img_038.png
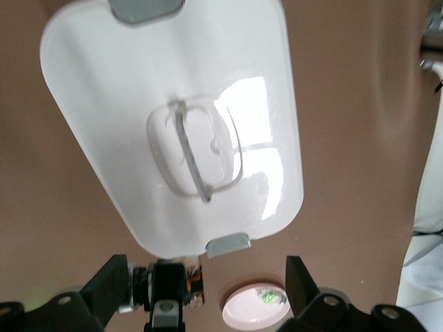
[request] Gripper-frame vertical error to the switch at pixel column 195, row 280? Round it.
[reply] 5 cm down.
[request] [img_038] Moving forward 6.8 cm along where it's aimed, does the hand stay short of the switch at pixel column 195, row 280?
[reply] Yes.
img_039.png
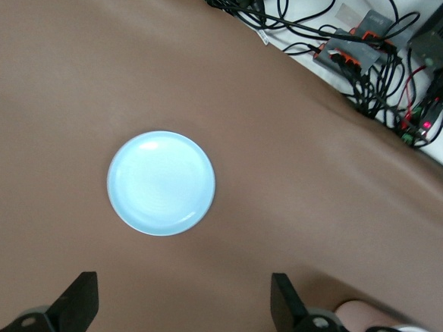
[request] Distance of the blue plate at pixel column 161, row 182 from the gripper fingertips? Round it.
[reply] About 37 cm.
